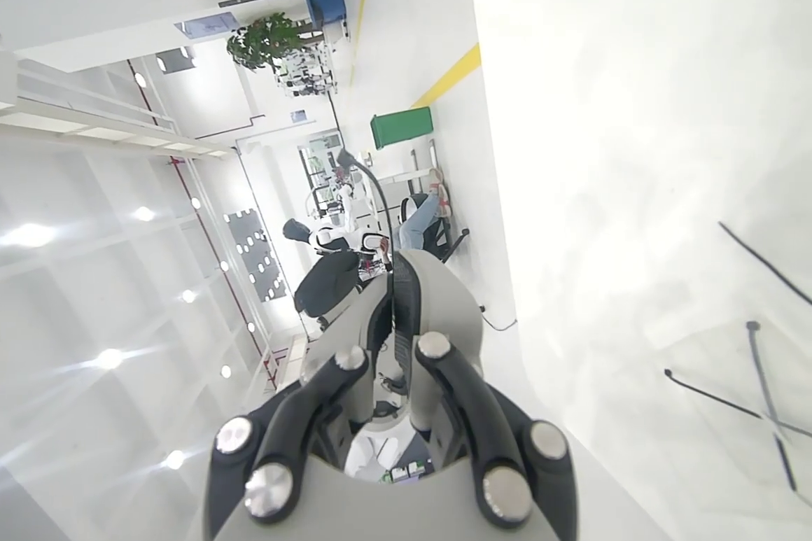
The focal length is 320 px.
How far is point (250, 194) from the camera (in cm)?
675.3
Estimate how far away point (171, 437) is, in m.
4.465
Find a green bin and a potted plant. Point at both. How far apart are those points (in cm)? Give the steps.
Green bin: at (415, 123), depth ≈ 244.0 cm
Potted plant: at (271, 36), depth ≈ 439.6 cm
Offset in the image plane ≈ 284.8 cm
Depth offset = 439.6 − 244.0 = 195.6 cm
Straight-line distance = √(offset in the image plane² + depth offset²) = √(284.8² + 195.6²) = 345.5 cm
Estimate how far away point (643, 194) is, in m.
0.225
